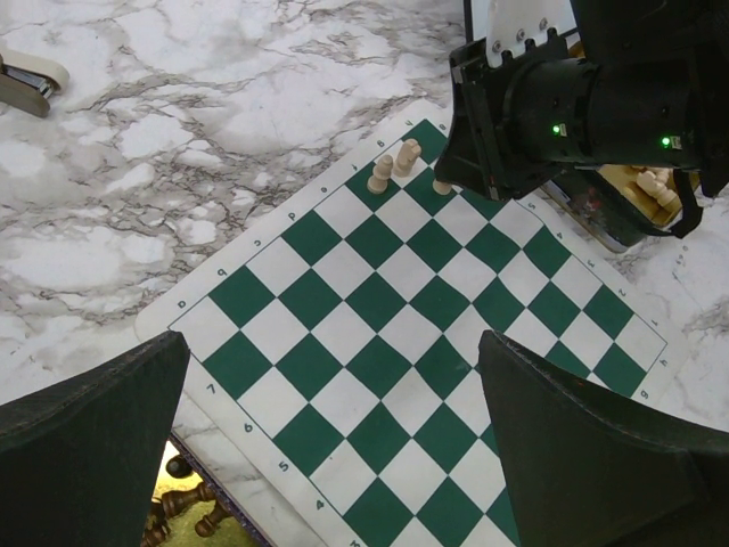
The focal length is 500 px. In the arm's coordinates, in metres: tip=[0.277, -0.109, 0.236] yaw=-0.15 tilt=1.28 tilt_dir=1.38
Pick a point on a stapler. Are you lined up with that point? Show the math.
Stapler: pixel (17, 76)
Going straight down, the gripper lands at: (291, 427)
Error right in the image ≈ -0.228 m
Error up in the image ≈ 0.256 m
Image right, in the arm's axes = (cos(yaw), sin(yaw)) = (cos(-0.15), sin(-0.15)) = (0.989, -0.149)
Image up, in the arm's axes = (-sin(yaw), cos(yaw)) = (0.149, 0.989)
Move = error right * image right + error up * image up = -0.228 * (0.989, -0.149) + 0.256 * (0.149, 0.989) = (-0.187, 0.287) m
Goal = tip + move = (0.277, -0.109) + (-0.187, 0.287) = (0.090, 0.178) m
Length of the move = sqrt((-0.187)^2 + 0.287^2) = 0.343 m
Lined up (within 0.02 m)? 0.343 >= 0.02, so no
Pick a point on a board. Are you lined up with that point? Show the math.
Board: pixel (335, 312)
Going straight down, the gripper lands at: (291, 427)
Error right in the image ≈ 0.030 m
Error up in the image ≈ 0.087 m
Image right, in the arm's axes = (cos(yaw), sin(yaw)) = (cos(-0.15), sin(-0.15)) = (0.989, -0.149)
Image up, in the arm's axes = (-sin(yaw), cos(yaw)) = (0.149, 0.989)
Move = error right * image right + error up * image up = 0.030 * (0.989, -0.149) + 0.087 * (0.149, 0.989) = (0.043, 0.082) m
Goal = tip + move = (0.277, -0.109) + (0.043, 0.082) = (0.320, -0.027) m
Length of the move = sqrt(0.043^2 + 0.082^2) = 0.093 m
Lined up (within 0.02 m)? 0.093 >= 0.02, so no
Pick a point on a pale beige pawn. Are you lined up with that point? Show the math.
Pale beige pawn: pixel (385, 164)
Going straight down, the gripper lands at: (291, 427)
Error right in the image ≈ 0.064 m
Error up in the image ≈ 0.203 m
Image right, in the arm's axes = (cos(yaw), sin(yaw)) = (cos(-0.15), sin(-0.15)) = (0.989, -0.149)
Image up, in the arm's axes = (-sin(yaw), cos(yaw)) = (0.149, 0.989)
Move = error right * image right + error up * image up = 0.064 * (0.989, -0.149) + 0.203 * (0.149, 0.989) = (0.094, 0.191) m
Goal = tip + move = (0.277, -0.109) + (0.094, 0.191) = (0.371, 0.082) m
Length of the move = sqrt(0.094^2 + 0.191^2) = 0.213 m
Lined up (within 0.02 m)? 0.213 >= 0.02, so no
